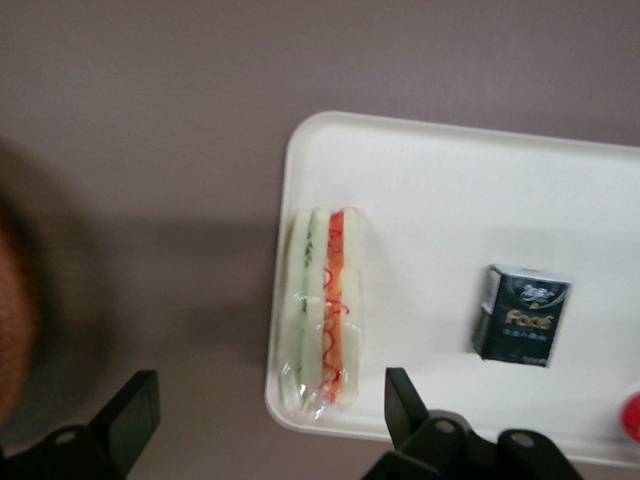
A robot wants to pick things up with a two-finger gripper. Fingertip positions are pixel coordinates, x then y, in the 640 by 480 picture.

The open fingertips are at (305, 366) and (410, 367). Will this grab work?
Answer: No

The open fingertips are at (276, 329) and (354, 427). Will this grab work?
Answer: No

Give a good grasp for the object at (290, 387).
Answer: [[256, 345], [382, 337]]

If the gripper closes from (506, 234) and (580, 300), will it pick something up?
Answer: No

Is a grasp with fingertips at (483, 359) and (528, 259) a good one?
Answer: Yes

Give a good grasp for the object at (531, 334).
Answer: [[457, 308], [565, 327]]

